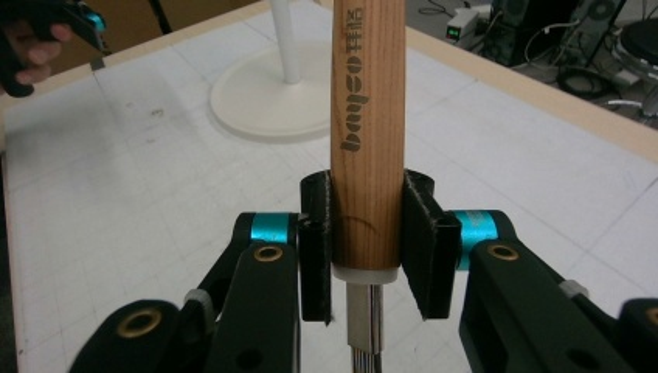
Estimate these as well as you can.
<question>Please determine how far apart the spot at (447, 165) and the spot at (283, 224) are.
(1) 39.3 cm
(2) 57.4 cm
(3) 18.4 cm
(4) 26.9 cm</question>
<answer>4</answer>
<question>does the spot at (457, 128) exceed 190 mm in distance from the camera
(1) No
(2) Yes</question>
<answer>2</answer>
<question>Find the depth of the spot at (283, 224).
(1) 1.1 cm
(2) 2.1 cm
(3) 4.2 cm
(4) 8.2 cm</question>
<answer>4</answer>
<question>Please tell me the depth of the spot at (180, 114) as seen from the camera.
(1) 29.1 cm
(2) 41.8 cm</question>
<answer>2</answer>
